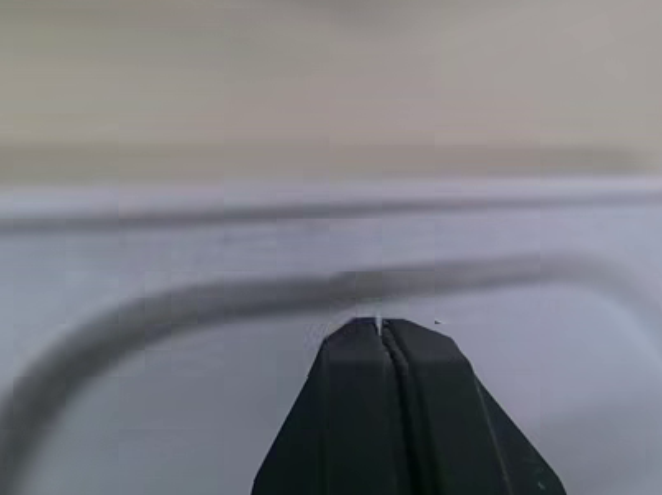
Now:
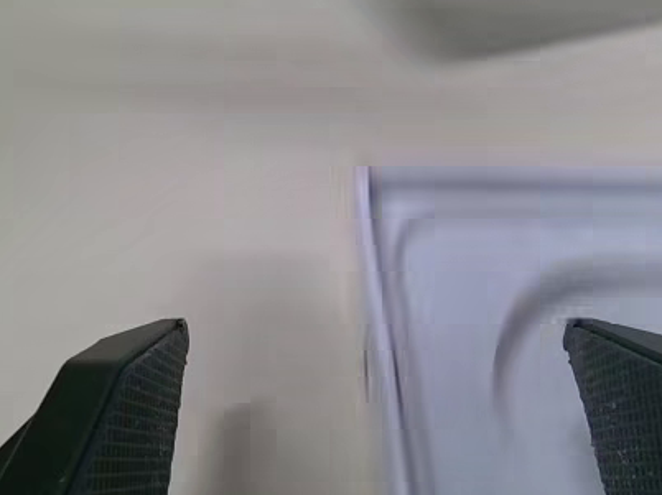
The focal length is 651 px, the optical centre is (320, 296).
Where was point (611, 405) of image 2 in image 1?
on the gripper
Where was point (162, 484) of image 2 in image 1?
on the gripper
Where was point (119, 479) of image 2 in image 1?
on the gripper
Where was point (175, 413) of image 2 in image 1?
on the gripper
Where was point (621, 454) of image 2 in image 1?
on the gripper
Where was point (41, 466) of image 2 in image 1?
on the gripper
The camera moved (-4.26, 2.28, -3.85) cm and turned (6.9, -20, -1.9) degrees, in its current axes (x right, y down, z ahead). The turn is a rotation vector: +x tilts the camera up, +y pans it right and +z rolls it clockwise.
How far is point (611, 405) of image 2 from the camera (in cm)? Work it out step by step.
Match in image 1: it moves with the camera, so can't triangulate
Depth by eye ≈ 8.9 cm
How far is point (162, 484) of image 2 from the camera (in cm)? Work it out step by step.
Match in image 1: it moves with the camera, so can't triangulate
Depth by eye ≈ 8.7 cm
